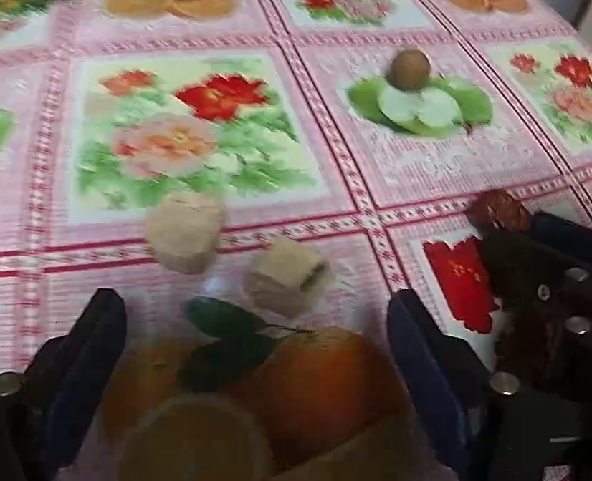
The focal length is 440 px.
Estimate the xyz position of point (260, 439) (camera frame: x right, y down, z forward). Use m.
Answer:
(-0.008, 0.053, 0.109)

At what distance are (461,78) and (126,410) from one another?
0.710 ft

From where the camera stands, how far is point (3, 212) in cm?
12.7

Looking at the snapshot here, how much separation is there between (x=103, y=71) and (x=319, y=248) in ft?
0.41

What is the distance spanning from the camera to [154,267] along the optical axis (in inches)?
5.10

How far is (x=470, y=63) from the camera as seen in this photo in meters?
0.22

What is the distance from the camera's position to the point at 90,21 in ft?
0.64

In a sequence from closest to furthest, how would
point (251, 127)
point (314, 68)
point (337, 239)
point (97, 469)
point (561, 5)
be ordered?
point (97, 469) < point (337, 239) < point (251, 127) < point (314, 68) < point (561, 5)

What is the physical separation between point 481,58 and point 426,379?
20.9cm

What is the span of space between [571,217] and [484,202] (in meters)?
0.05

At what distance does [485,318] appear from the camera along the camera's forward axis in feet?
0.46

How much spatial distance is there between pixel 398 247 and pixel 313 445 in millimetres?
72

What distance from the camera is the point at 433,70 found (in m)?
0.22

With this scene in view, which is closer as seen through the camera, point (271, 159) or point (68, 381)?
point (68, 381)

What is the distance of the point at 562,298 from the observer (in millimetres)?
108

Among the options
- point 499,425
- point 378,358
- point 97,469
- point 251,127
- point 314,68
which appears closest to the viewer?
point 499,425

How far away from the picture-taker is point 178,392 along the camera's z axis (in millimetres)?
111

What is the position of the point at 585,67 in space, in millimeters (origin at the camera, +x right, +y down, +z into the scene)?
(199, -106, 234)

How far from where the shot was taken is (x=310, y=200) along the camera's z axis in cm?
15.4

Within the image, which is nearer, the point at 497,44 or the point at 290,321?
the point at 290,321

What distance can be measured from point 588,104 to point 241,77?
203mm

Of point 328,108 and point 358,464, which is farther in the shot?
point 328,108

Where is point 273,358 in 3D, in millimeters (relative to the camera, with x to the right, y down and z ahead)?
(-6, 33, 122)
